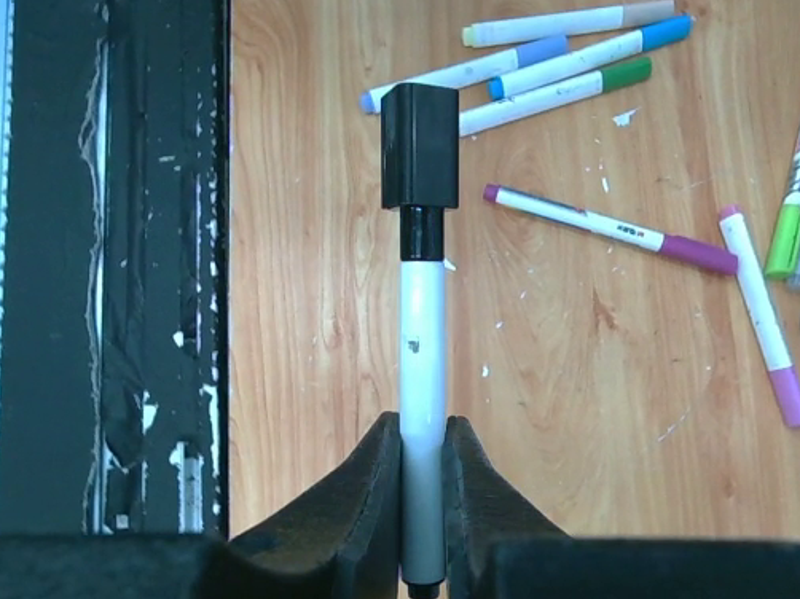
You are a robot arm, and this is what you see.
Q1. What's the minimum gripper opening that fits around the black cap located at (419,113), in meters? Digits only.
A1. 0.015

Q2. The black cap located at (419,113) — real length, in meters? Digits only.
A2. 0.022

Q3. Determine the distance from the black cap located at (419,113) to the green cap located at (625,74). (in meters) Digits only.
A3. 0.279

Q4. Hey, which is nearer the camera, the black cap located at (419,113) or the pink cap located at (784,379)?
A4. black cap

